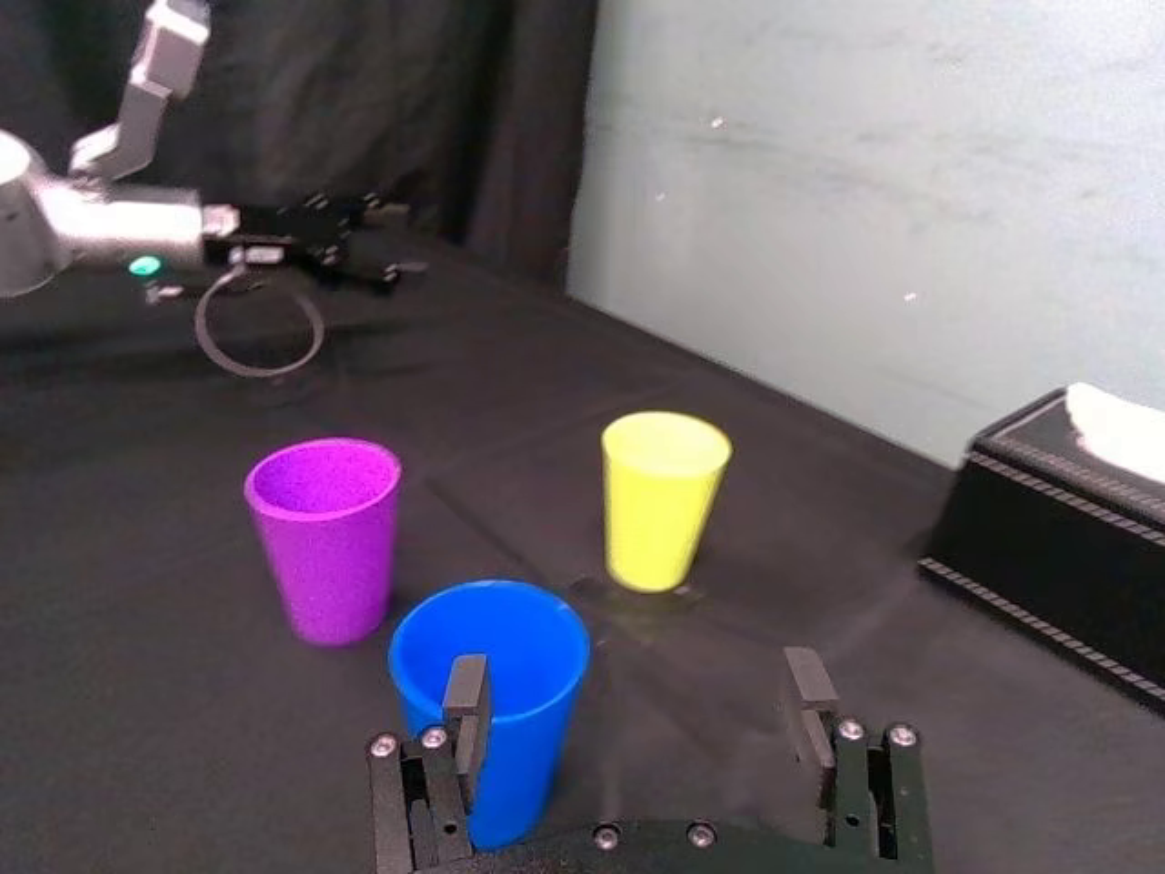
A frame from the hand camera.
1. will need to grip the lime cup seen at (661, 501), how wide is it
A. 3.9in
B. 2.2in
B.
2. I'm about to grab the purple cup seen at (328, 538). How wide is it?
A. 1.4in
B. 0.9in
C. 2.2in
C.
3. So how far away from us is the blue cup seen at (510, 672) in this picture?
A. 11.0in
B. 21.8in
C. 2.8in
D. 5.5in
A.
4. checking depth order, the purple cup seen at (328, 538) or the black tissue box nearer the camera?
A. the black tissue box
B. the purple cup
B.
